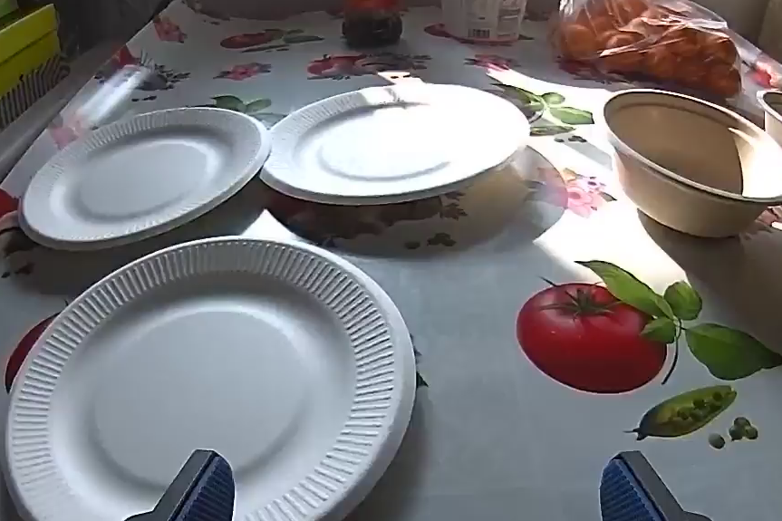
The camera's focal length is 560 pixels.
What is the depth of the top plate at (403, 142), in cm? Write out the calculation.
Real size ≈ 16.4 cm
Opposite edges: (269, 156), (527, 129)
Size in the image = √((527 − 269)² + (156 − 129)²) = 259 px
Depth = focal length × real size / size in the image = 560 × 16.4 / 259 = 35.5 cm
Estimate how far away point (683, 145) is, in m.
0.332
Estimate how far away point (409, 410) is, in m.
0.197
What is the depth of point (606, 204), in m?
0.314
